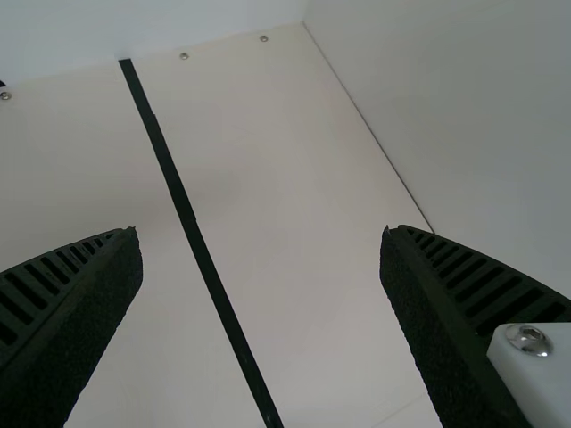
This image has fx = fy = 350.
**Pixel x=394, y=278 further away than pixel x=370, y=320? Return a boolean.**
false

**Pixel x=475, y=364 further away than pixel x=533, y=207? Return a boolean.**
false

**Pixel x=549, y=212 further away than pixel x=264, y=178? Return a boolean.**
false

